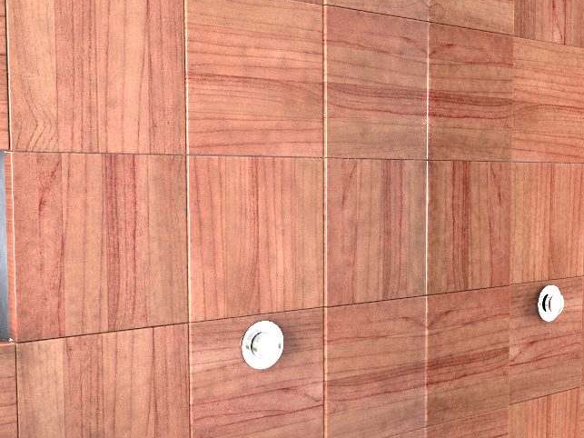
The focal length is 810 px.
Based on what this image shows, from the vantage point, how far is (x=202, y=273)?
5.11ft

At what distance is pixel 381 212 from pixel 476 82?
0.35 meters

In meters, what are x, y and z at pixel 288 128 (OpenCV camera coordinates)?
(-0.01, -0.18, 1.65)

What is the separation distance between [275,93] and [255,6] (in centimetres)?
17

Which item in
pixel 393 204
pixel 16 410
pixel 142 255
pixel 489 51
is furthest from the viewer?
pixel 393 204

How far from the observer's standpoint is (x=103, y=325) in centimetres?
146

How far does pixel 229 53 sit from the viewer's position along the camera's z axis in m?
1.57

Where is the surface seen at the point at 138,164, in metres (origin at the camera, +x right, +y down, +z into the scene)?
(-0.28, -0.10, 1.48)

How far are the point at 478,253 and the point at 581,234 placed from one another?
27 centimetres

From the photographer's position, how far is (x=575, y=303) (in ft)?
5.02

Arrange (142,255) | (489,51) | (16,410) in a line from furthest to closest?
(489,51) > (142,255) > (16,410)

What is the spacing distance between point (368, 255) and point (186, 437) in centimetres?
55

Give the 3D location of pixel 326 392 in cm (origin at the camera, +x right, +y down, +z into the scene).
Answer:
(7, 37, 173)

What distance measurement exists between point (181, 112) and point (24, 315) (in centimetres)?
46

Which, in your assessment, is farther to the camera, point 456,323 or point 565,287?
point 456,323

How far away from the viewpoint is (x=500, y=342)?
5.56 ft

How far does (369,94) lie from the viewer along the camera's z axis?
1759 millimetres

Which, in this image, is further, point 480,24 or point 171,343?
point 480,24

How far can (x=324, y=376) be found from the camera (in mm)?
1730

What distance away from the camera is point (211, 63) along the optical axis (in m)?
1.55

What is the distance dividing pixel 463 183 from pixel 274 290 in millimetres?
489

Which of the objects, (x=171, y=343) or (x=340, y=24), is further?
(x=340, y=24)

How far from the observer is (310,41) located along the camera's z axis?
1.68 meters
